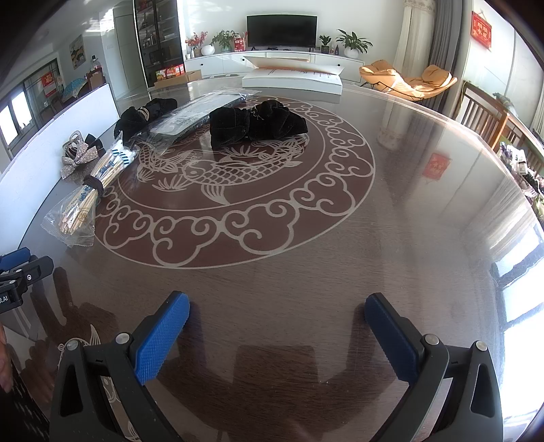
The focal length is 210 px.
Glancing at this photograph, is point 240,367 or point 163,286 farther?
point 163,286

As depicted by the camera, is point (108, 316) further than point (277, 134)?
No

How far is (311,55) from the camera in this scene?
185.7cm

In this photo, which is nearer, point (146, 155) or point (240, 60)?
point (146, 155)

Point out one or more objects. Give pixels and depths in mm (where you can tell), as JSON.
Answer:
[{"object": "black velvet scrunchie", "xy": [258, 123], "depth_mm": 196}, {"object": "flat white box", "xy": [292, 79], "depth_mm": 336}, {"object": "swab bag", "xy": [91, 190]}]

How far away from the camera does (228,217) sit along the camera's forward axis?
0.15m

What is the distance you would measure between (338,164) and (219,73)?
3.07 m

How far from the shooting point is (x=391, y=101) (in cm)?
35.5

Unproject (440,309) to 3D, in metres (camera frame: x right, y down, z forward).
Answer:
(0.116, 0.053, 0.106)

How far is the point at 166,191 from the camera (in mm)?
170

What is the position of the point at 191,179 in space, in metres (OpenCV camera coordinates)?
(-0.077, -0.050, 0.179)

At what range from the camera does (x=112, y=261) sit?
0.13 m

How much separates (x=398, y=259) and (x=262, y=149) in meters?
0.16

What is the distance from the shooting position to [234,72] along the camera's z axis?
2188mm

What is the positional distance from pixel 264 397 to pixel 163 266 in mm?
104

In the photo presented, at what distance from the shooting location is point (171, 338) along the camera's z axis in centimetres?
8.3

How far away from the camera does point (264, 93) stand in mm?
326

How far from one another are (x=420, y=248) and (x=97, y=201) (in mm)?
310
